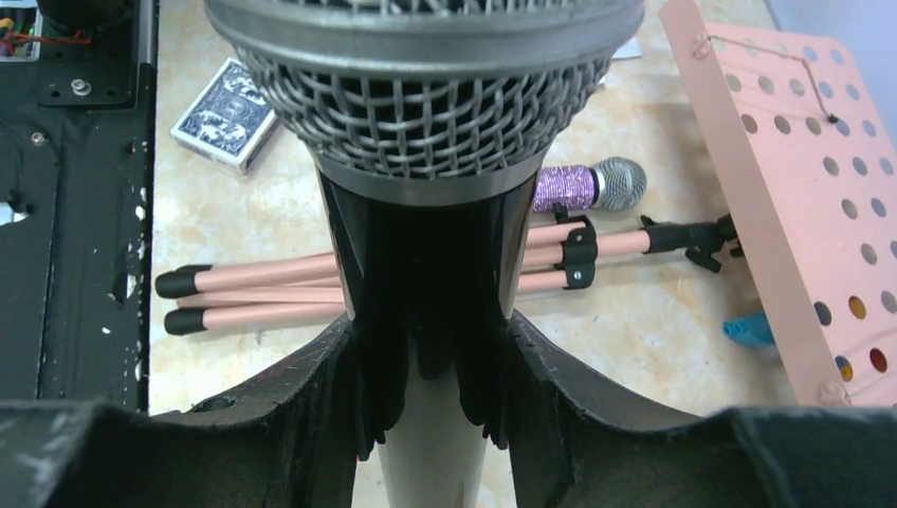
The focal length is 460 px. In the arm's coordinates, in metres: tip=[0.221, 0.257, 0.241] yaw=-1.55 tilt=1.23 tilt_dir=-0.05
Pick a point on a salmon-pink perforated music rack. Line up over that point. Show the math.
Salmon-pink perforated music rack: pixel (805, 168)
Spot straight below the gripper: (436, 320)
Gap right in the image: about 0.362 m
Gap up in the image: about 0.184 m
Image right, in the arm's axes = (cos(yaw), sin(yaw)) = (cos(-1.55), sin(-1.55)) = (0.021, -1.000)
Image up, in the arm's axes = (-sin(yaw), cos(yaw)) = (1.000, 0.021)
Move = gap right * image right + gap up * image up = 0.362 * (0.021, -1.000) + 0.184 * (1.000, 0.021) = (0.192, -0.358) m
Goal = tip + move = (0.221, 0.257) + (0.192, -0.358) = (0.413, -0.101) m
Length of the move = sqrt(0.192^2 + (-0.358)^2) = 0.406 m
Lined up before moving (within 0.02 m)? 0.406 >= 0.02, so no
